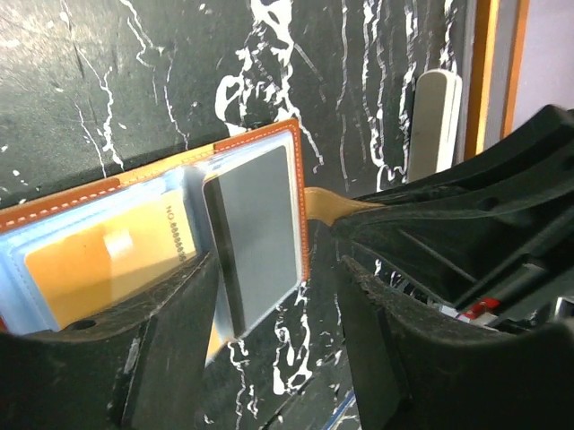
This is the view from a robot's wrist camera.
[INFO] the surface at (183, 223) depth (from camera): 14.1 centimeters
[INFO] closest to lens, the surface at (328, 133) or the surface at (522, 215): the surface at (522, 215)
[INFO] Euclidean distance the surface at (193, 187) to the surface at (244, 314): 7.0 centimeters
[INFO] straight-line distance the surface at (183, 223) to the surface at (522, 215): 14.9 centimeters
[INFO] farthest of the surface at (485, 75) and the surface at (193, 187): the surface at (485, 75)
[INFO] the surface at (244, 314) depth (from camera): 17.3 centimeters
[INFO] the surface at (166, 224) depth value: 13.5 centimeters
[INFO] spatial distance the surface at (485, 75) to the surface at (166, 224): 38.4 centimeters
